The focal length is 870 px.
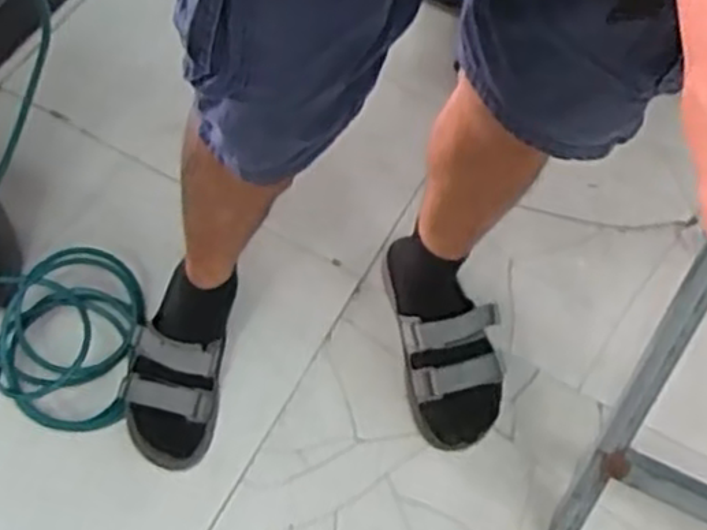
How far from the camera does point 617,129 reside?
25.23 inches

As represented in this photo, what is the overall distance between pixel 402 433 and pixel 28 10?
0.851 meters

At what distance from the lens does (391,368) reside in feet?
3.434

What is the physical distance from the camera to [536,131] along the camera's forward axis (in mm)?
643

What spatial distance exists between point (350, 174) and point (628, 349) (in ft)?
1.275

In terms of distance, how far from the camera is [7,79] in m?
1.215

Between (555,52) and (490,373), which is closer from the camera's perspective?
(555,52)

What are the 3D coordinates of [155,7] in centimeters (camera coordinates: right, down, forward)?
(-30.3, -39.4, 126.4)

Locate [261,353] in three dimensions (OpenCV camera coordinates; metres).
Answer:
(-0.112, 0.101, 1.034)

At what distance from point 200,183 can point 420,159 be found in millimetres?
503

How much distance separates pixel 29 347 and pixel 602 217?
0.729 meters

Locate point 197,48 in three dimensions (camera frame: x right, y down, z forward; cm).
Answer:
(-10.3, -14.2, 54.9)

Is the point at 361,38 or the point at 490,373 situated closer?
the point at 361,38

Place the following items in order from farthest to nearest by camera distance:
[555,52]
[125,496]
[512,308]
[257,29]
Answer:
[512,308], [125,496], [555,52], [257,29]

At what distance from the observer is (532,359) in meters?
1.062

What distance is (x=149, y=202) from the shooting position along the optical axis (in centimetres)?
108.6

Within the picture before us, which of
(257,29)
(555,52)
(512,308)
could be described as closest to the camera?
(257,29)

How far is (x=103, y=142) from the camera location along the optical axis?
1.182 metres

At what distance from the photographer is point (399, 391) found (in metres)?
1.035

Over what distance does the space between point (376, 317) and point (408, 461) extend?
6.73 inches

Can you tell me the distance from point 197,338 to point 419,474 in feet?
0.943

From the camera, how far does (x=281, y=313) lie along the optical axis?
1055mm
